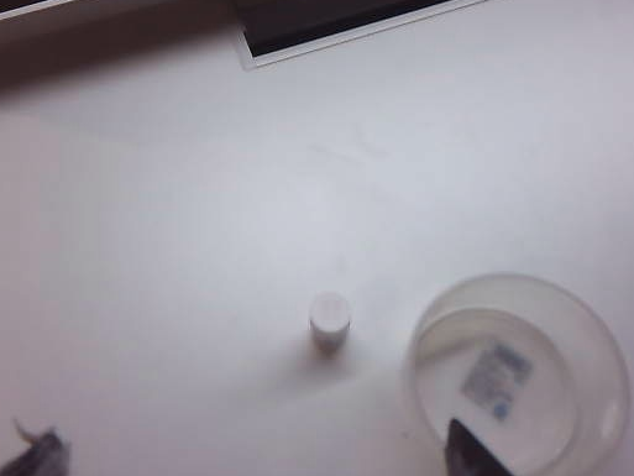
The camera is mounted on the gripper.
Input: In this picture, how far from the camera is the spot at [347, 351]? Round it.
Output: 48 centimeters
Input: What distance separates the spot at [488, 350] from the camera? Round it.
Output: 48 centimeters
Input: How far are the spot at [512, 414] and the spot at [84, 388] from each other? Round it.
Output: 35 centimeters
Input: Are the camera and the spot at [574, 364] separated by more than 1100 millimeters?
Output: no
